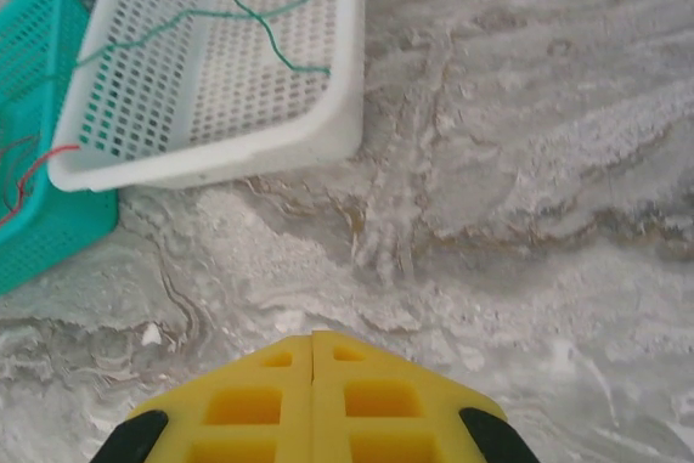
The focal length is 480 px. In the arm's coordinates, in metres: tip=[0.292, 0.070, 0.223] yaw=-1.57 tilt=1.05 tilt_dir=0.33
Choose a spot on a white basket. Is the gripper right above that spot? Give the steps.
White basket: pixel (196, 107)
Spot straight below the gripper: (506, 410)
Gap right in the picture ≈ -0.229 m
Gap up in the picture ≈ 0.281 m
Picture right, in the arm's axes = (cos(yaw), sin(yaw)) = (cos(-1.57), sin(-1.57)) = (0.001, -1.000)
Picture up, in the arm's axes = (-sin(yaw), cos(yaw)) = (1.000, 0.001)
Move = gap right × picture right + gap up × picture up = -0.229 × (0.001, -1.000) + 0.281 × (1.000, 0.001) = (0.281, 0.229) m
Goal = tip + move = (0.292, 0.070) + (0.281, 0.229) = (0.573, 0.299) m
Length of the move = √(0.281² + 0.229²) = 0.362 m
Lined up (within 0.02 m)? 0.362 ≥ 0.02, so no
